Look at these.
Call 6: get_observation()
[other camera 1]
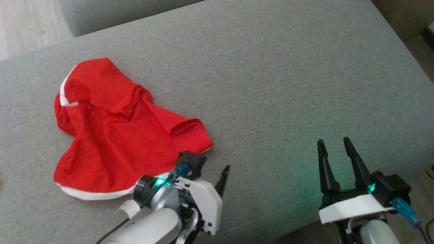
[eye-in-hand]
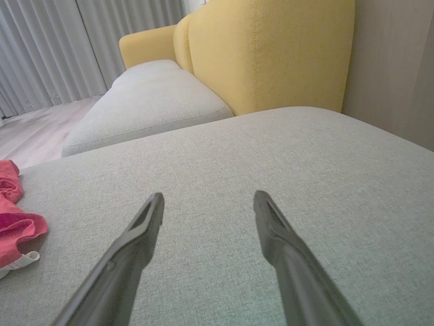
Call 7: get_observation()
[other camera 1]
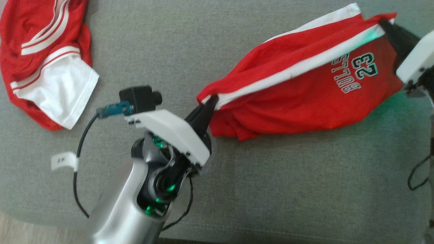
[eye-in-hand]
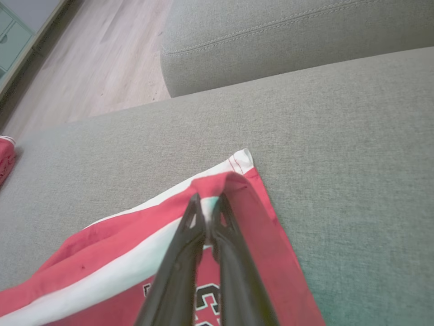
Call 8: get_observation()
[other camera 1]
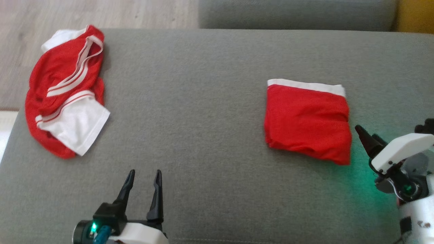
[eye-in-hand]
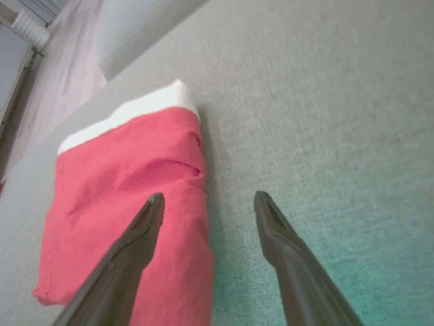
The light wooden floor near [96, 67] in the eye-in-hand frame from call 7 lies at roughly 140.3 cm from the camera.
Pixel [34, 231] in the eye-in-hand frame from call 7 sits 26.6 cm from the camera.
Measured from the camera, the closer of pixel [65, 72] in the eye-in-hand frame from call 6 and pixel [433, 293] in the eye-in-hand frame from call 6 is pixel [433, 293] in the eye-in-hand frame from call 6.
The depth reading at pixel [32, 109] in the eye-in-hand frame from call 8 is 198.3 cm.
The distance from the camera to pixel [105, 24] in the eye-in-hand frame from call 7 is 168.6 cm.
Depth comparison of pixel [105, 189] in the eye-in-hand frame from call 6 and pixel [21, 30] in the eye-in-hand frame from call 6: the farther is pixel [21, 30] in the eye-in-hand frame from call 6.
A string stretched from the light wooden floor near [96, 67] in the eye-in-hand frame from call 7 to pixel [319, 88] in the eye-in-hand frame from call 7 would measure 156.1 cm.
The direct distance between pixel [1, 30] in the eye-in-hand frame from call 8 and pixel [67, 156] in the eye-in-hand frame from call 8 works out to 320.3 cm.
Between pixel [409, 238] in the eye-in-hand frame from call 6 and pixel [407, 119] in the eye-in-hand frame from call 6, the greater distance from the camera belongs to pixel [407, 119] in the eye-in-hand frame from call 6.
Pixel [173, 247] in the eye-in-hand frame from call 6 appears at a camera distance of 20.5 cm.
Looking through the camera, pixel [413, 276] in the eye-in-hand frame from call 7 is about 11.7 cm away.
